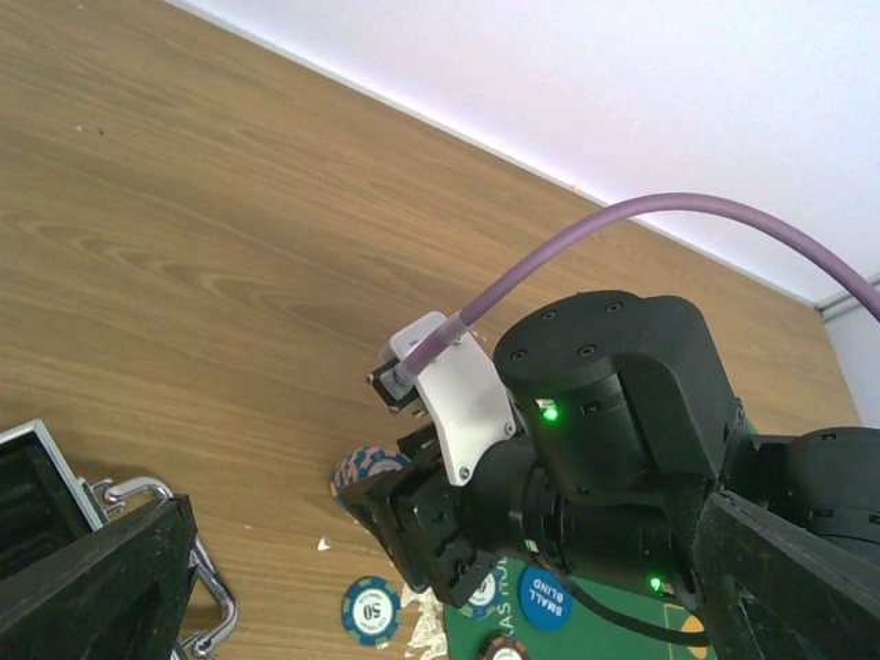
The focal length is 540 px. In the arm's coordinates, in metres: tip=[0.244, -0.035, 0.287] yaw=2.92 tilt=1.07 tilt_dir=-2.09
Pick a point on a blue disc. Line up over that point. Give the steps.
Blue disc: at (545, 604)
Spot straight below the gripper: (216, 620)
Error right in the picture ~ 0.231 m
Error up in the picture ~ 0.016 m
Picture right, in the arm's axes = (cos(yaw), sin(yaw)) = (cos(2.92), sin(2.92)) = (-0.976, 0.220)
Picture up, in the arm's axes = (-sin(yaw), cos(yaw)) = (-0.220, -0.976)
Move = error right * picture right + error up * picture up = 0.231 * (-0.976, 0.220) + 0.016 * (-0.220, -0.976) = (-0.229, 0.035) m
New position = tip + move = (0.244, -0.035) + (-0.229, 0.035) = (0.015, 0.000) m
Distance to move = sqrt((-0.229)**2 + 0.035**2) = 0.232 m
Lined up before moving (within 0.02 m)? 0.232 >= 0.02, so no
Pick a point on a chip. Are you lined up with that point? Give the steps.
Chip: at (371, 604)
Spot straight below the gripper: (216, 620)
Error right in the picture ~ 0.095 m
Error up in the picture ~ 0.012 m
Picture right, in the arm's axes = (cos(yaw), sin(yaw)) = (cos(2.92), sin(2.92)) = (-0.976, 0.220)
Picture up, in the arm's axes = (-sin(yaw), cos(yaw)) = (-0.220, -0.976)
Move = error right * picture right + error up * picture up = 0.095 * (-0.976, 0.220) + 0.012 * (-0.220, -0.976) = (-0.095, 0.009) m
New position = tip + move = (0.244, -0.035) + (-0.095, 0.009) = (0.149, -0.026) m
Distance to move = sqrt((-0.095)**2 + 0.009**2) = 0.095 m
Lined up (within 0.02 m)? 0.095 >= 0.02, so no
